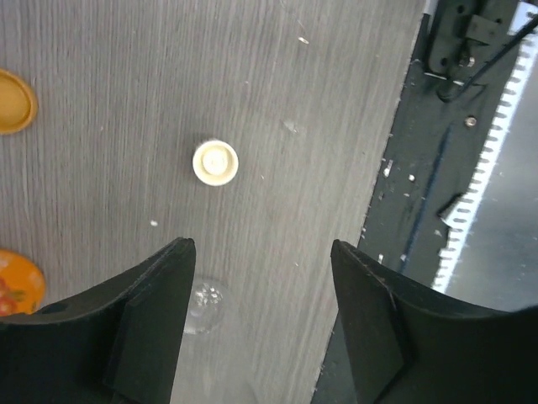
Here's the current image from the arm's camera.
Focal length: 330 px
Operator: From the camera's view, to sweep the orange cap seen at (18, 97) away from the gripper, do you sweep to the right?
Robot: no
Operator: Leave the leftmost of the two items and take the other. Which one gets taken, the cream-white cap seen at (215, 162) or the orange cap seen at (18, 97)?
Robot: the cream-white cap
Operator: Which of the cream-white cap seen at (215, 162) or the orange cap seen at (18, 97) sits with a smaller gap to the image's upper border?
Robot: the orange cap
